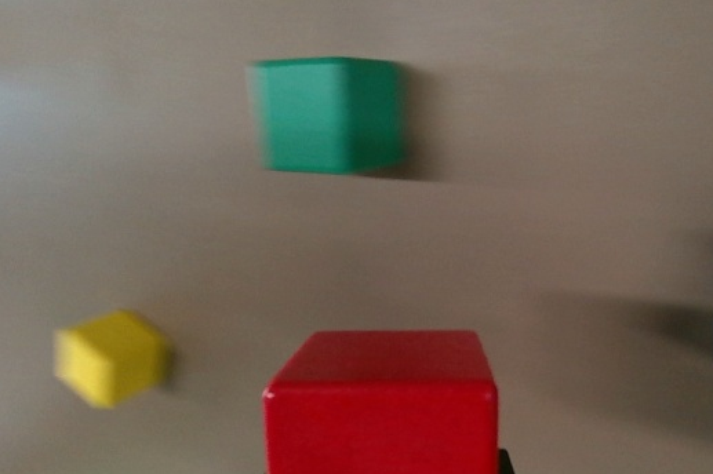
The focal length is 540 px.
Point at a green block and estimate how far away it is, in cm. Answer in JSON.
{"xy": [327, 112], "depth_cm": 22.7}
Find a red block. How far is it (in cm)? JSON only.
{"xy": [382, 418], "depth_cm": 11.4}
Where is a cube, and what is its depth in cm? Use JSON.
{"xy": [113, 356], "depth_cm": 38.1}
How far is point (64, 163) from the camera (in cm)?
40.9
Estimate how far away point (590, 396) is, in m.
0.265
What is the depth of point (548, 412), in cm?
27.9
